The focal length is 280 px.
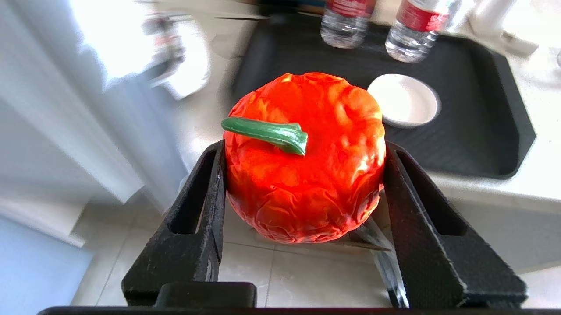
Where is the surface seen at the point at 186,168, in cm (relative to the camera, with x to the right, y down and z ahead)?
(-13.6, 1.5, 40.2)

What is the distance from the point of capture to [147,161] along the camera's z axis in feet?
1.101

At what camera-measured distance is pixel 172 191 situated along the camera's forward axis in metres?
0.385

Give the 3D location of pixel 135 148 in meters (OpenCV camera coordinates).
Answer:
(-0.165, -0.010, 0.317)

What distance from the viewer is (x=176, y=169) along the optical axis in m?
0.382

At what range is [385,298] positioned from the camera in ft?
3.540

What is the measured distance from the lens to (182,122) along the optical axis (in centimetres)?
44.3

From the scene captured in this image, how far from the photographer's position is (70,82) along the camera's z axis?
24.2 centimetres

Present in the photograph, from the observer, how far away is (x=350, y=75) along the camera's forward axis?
0.510m

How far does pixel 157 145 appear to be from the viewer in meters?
0.334
